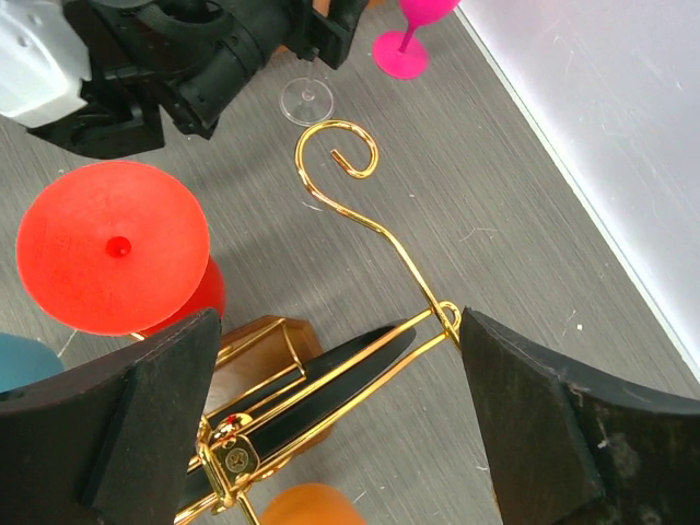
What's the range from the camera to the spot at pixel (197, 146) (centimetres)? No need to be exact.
49 centimetres.
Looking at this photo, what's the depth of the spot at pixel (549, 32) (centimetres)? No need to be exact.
53 centimetres.
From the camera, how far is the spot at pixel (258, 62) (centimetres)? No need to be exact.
31 centimetres.
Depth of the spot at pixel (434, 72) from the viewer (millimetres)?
576 millimetres.
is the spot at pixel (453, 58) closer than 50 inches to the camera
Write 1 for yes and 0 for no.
1
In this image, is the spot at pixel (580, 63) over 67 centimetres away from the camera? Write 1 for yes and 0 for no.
0
